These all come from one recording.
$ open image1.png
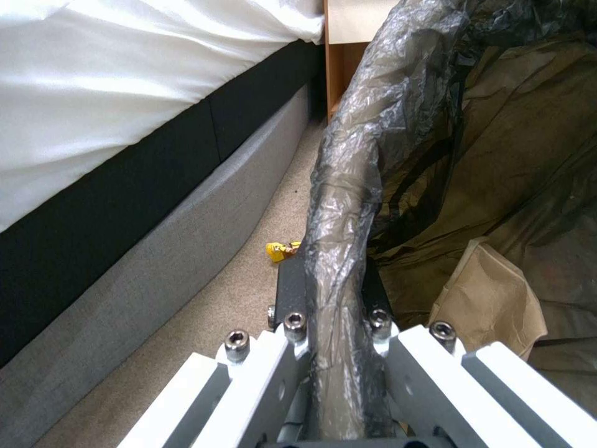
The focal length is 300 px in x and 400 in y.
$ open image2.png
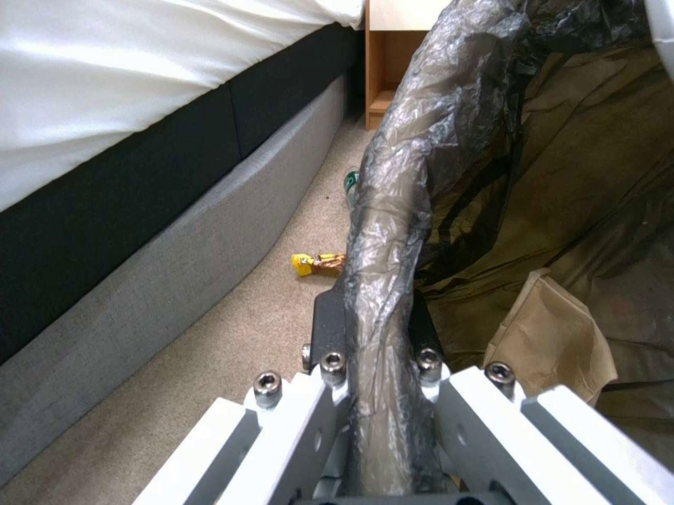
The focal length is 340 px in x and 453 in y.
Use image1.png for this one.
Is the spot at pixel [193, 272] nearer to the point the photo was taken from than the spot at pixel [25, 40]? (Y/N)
N.
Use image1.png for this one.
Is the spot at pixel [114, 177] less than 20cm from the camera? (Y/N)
N.
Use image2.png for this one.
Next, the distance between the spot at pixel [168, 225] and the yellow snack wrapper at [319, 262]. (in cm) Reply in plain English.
~31.0cm
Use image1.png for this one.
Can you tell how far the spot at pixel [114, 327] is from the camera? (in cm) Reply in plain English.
I'd say 55.0cm.
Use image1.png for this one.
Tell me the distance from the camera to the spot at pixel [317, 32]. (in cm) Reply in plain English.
Around 103.1cm.
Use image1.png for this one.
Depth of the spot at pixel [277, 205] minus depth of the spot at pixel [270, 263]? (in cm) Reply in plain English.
It's 15.9cm farther away.
